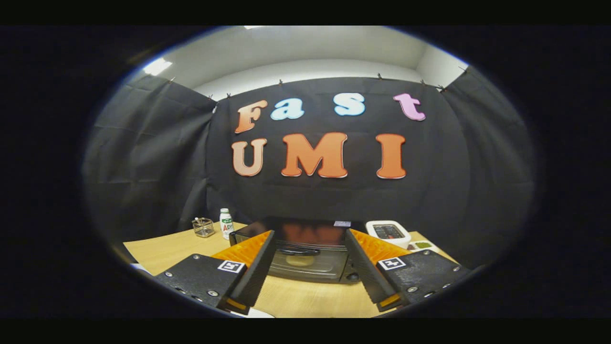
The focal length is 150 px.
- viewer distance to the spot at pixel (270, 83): 1193 millimeters.
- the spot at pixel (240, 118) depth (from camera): 943 millimeters.
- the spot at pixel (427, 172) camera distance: 636 millimeters.
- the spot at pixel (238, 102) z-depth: 960 millimeters.
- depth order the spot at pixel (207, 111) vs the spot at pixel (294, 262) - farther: The spot at pixel (207, 111).
